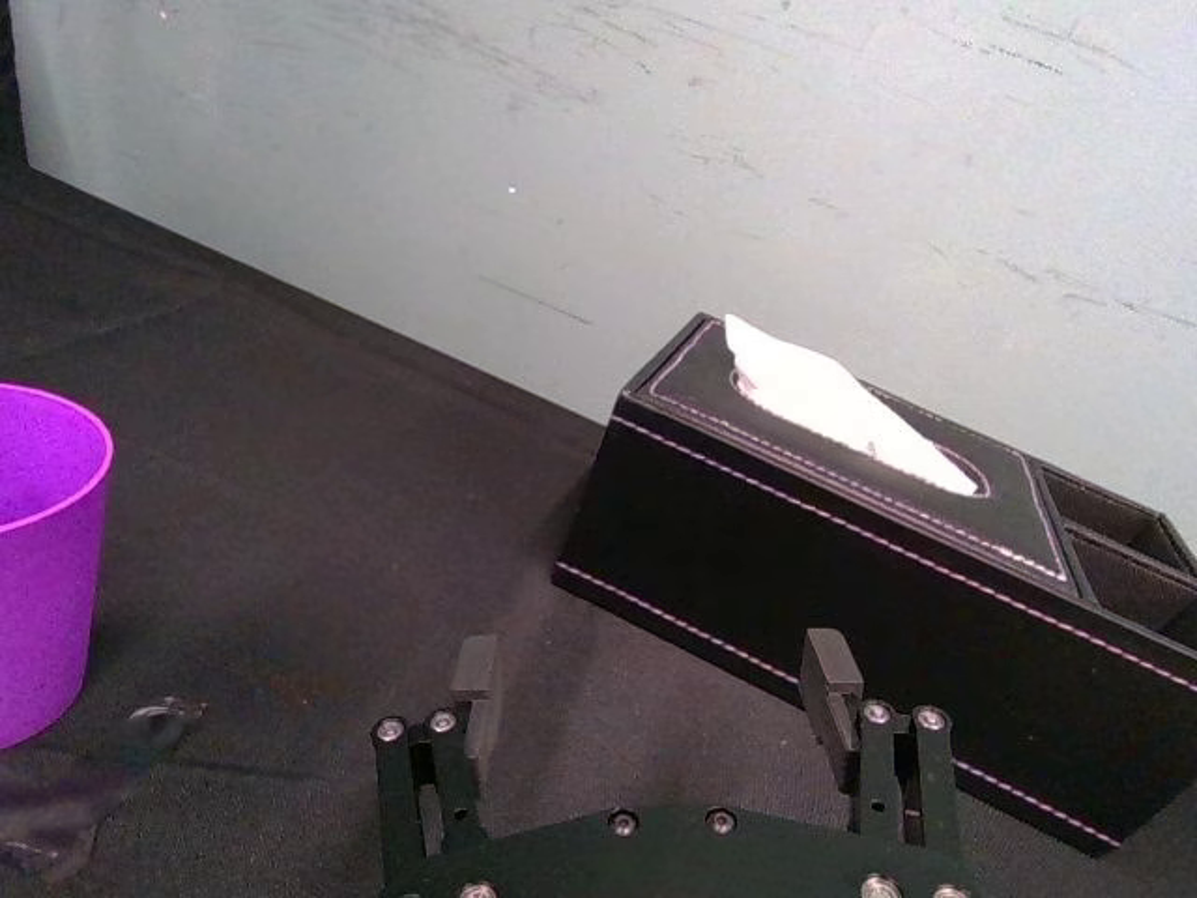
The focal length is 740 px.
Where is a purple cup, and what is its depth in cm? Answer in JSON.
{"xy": [38, 564], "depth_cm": 16.4}
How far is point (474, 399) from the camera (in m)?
0.425
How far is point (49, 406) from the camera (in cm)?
19.3
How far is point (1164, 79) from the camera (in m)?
0.482
